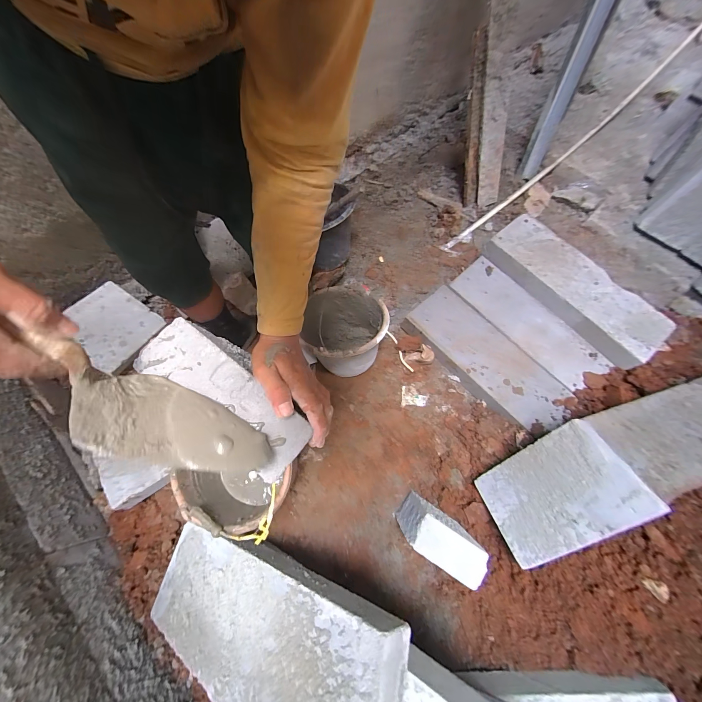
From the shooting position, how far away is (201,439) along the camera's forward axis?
270mm

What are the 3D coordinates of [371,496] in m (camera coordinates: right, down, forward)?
(0.055, 0.394, 0.803)

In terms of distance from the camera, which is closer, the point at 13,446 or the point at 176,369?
the point at 176,369

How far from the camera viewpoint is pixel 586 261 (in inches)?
40.34

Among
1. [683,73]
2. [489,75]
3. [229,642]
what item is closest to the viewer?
[229,642]

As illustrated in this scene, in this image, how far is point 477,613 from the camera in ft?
2.34

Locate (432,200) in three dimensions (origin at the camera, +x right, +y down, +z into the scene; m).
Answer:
(0.345, -0.636, 1.260)

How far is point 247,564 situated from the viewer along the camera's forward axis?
1.843 ft

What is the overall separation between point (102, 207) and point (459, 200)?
1262mm

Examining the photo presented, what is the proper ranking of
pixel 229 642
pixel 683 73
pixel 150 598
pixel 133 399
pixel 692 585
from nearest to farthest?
pixel 133 399 → pixel 229 642 → pixel 692 585 → pixel 150 598 → pixel 683 73

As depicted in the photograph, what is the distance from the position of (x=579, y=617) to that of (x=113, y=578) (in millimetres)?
1038

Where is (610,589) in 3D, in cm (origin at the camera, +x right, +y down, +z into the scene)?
(53.3, 49.0, 61.1)

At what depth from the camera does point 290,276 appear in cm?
34.5

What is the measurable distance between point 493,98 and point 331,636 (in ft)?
4.92

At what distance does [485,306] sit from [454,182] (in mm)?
657

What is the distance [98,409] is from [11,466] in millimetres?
733

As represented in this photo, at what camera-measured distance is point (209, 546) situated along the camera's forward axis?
0.65 metres

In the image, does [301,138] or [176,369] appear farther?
[176,369]

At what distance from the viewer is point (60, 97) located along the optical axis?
0.36 metres

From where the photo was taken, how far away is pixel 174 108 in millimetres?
396

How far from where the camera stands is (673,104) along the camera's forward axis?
1498 millimetres

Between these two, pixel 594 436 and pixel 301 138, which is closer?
pixel 301 138

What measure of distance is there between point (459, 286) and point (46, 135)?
3.298 feet
